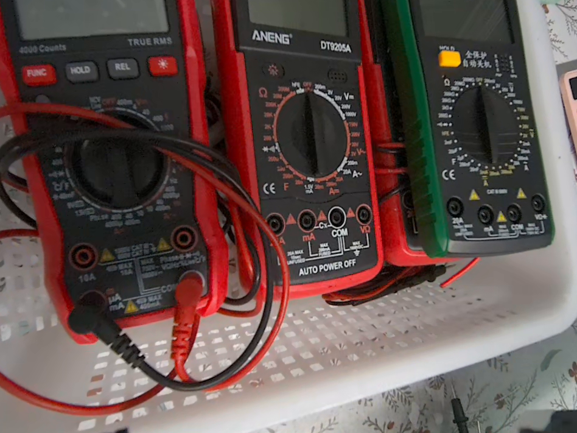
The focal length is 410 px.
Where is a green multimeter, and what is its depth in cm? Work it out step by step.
Position in the image: (450, 7)
Edges: (402, 115), (529, 94)
Size in the image = √((529 - 402)² + (115 - 94)²) = 129 px
Actual size ≈ 8.1 cm
Distance = focal length × actual size / size in the image = 410 × 8.1 / 129 = 25.7 cm
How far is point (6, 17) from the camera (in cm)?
16.1
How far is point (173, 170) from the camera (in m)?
0.178
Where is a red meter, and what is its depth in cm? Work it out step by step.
Position in the image: (284, 2)
Edges: (223, 115), (362, 101)
Size in the image = √((362 - 223)² + (115 - 101)²) = 140 px
Actual size ≈ 8.1 cm
Distance = focal length × actual size / size in the image = 410 × 8.1 / 140 = 23.7 cm
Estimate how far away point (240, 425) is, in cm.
17.8
